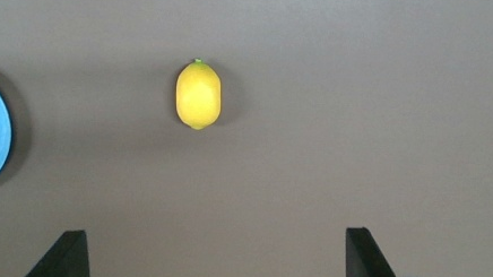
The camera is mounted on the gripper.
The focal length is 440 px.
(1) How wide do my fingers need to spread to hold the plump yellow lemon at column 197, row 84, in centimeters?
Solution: approx. 5.5 centimeters
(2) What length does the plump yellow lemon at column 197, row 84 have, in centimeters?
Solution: approx. 9.1 centimeters
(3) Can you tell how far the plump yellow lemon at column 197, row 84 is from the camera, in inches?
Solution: approx. 21.7 inches
